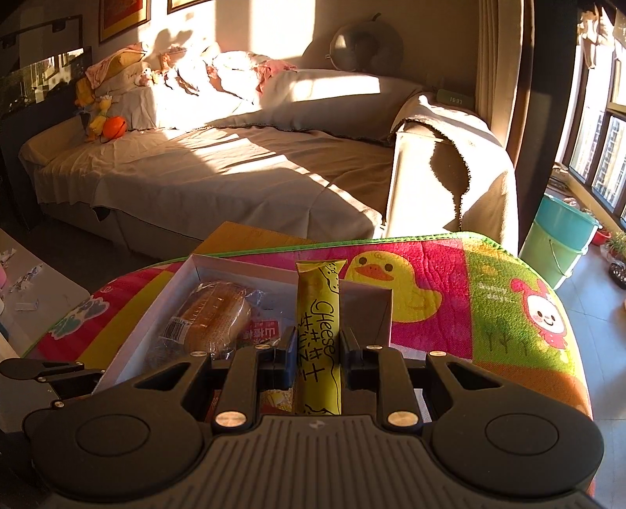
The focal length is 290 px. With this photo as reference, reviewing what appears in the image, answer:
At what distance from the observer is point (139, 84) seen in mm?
1356

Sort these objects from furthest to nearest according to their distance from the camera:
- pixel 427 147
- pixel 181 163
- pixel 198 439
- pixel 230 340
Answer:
pixel 181 163 → pixel 427 147 → pixel 230 340 → pixel 198 439

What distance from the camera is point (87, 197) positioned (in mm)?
1004

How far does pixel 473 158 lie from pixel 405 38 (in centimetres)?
91.2

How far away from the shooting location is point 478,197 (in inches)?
20.82

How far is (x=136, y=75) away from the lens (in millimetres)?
1346

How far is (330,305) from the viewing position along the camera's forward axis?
130mm

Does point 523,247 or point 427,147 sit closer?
point 427,147

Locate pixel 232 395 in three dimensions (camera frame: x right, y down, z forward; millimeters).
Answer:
(-21, 32, 65)

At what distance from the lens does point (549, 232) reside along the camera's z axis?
3.107 ft

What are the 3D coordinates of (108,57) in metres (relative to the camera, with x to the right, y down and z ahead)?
(-1.405, -1.392, 1.193)

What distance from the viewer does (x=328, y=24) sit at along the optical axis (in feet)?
3.416

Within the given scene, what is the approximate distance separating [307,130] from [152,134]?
0.849m

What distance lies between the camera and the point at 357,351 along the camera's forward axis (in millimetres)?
98

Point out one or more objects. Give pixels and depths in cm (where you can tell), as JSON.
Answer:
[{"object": "sofa bed", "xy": [235, 172], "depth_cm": 80.0}, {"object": "box", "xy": [176, 282], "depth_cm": 25.3}, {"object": "white table", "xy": [27, 298]}]

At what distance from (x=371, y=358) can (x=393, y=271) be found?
0.938 feet

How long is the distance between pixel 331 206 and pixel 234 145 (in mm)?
535

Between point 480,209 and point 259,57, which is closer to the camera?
point 480,209
